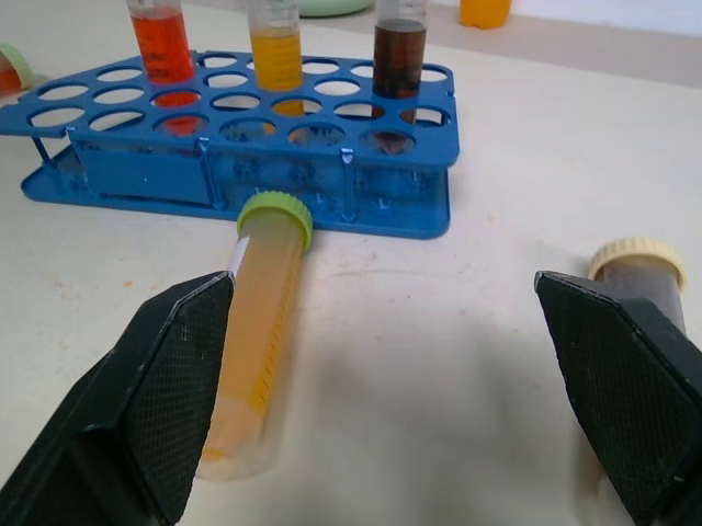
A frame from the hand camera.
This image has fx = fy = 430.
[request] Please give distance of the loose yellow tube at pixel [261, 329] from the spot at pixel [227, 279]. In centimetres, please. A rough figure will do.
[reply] 5 cm
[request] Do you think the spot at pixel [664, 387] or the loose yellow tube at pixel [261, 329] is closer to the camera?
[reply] the spot at pixel [664, 387]
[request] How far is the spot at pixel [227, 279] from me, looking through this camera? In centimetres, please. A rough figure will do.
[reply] 10 cm
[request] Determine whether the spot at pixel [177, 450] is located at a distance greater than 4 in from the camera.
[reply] nope
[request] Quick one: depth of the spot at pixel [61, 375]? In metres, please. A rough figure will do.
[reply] 0.16 m
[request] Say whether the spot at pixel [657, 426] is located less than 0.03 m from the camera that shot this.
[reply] nope
